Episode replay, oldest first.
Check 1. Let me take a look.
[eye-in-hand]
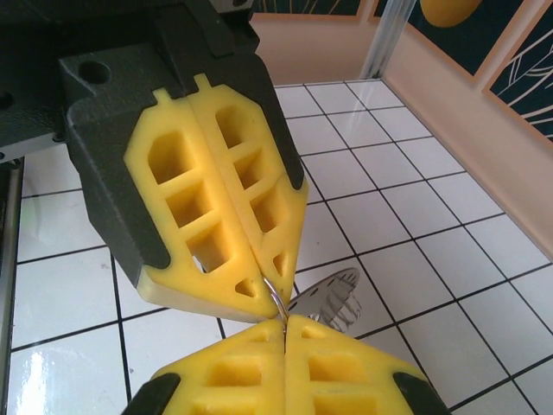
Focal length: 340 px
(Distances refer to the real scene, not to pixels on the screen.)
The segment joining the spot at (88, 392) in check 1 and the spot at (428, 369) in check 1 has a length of 14.0in.
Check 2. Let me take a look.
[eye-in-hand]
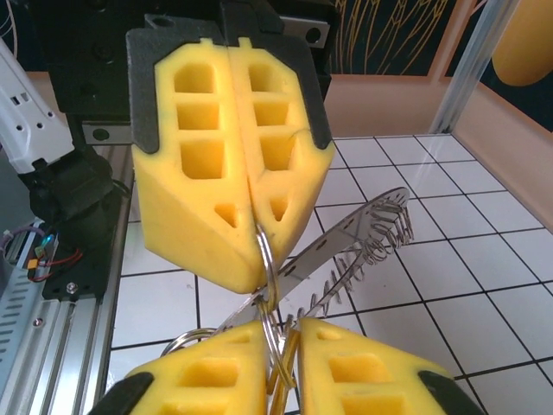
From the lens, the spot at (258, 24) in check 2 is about 4.0in away.
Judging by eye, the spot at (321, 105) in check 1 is 26.8in from the camera.
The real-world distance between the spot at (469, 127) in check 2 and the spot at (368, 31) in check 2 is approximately 13.5in.
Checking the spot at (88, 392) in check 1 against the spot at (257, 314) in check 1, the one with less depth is the spot at (257, 314) in check 1.
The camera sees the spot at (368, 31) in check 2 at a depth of 26.7in.
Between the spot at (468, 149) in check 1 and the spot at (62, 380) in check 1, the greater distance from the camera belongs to the spot at (468, 149) in check 1.
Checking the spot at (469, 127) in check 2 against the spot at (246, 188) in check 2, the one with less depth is the spot at (246, 188) in check 2.
